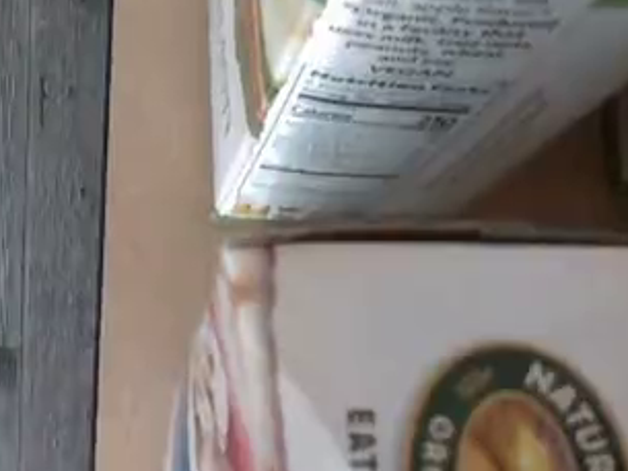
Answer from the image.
(1) How much distance separates the camera from point (x=491, y=190)? (in cm) No need to be exact. Use a full sentence.
Solution: From where the picture was taken, point (x=491, y=190) is about 34 centimeters away.
(2) What's the distance between point (x=1, y=334) and point (x=149, y=169)? (in cm) No need to be exact. Tell me briefly.
Solution: Straight-line distance, point (x=1, y=334) to point (x=149, y=169): 10 centimeters.
(3) distance from camera to point (x=480, y=192)? (in cm) No need to be exact. Use a full sentence.
Solution: In this image, the depth of point (x=480, y=192) is roughly 31 centimeters.
(4) Guess how far point (x=1, y=334) is from the lens. (in cm) No need to be exact. Use a full sentence.
Solution: The depth of point (x=1, y=334) is 39 centimeters.
(5) Does the gap between the lens and point (x=149, y=169) exceed 59 centimeters? (yes/no)
Solution: no
(6) how far apart point (x=480, y=192) and point (x=503, y=81)
(in cm) No need to be exact. Use a full sentence.
Solution: The Euclidean distance from point (x=480, y=192) to point (x=503, y=81) measures 10 centimeters.
(7) Work out which of point (x=155, y=202) and point (x=342, y=13) is closer to the camera. Use a full sentence.
Solution: Depth-wise, of point (x=155, y=202) and point (x=342, y=13), the nearer is point (x=342, y=13).
